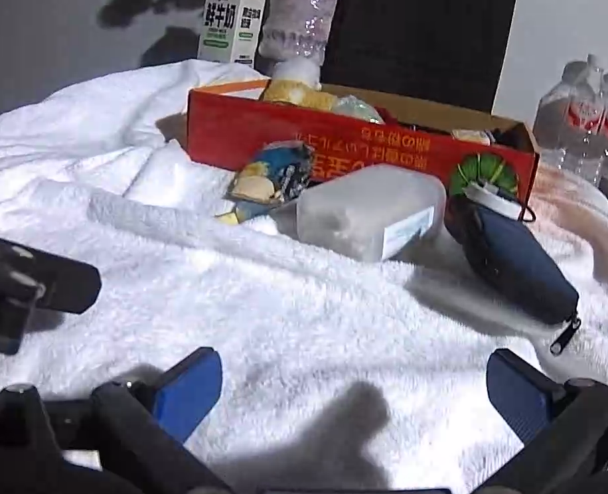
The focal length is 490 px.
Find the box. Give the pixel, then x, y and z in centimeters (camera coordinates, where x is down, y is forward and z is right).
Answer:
[355, 152], at (-8.1, 41.6, 4.3)

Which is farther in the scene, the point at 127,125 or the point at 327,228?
the point at 127,125

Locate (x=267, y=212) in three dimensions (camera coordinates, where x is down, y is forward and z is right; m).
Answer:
(-0.024, 0.350, -0.026)

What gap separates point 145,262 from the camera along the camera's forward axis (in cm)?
27.8

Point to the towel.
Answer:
[289,311]

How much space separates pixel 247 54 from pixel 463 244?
620 millimetres

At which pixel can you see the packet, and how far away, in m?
[265, 175], 0.371 m

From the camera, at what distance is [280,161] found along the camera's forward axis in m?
0.381

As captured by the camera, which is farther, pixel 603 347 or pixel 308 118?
pixel 308 118

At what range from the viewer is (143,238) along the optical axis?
0.307 meters

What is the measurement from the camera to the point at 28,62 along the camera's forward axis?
118.5 centimetres

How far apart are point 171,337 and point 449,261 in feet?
0.551

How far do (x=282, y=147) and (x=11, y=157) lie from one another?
0.259 meters

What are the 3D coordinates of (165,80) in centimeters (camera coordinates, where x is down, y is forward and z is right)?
(-21.2, 59.3, -18.1)

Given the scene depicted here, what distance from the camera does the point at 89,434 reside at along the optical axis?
8.5cm

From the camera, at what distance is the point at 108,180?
35.9cm

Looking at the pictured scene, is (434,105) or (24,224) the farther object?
(434,105)

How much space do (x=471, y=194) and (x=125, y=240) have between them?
227mm

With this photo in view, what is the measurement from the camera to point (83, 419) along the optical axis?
0.085m

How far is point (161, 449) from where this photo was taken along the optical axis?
7.0 cm
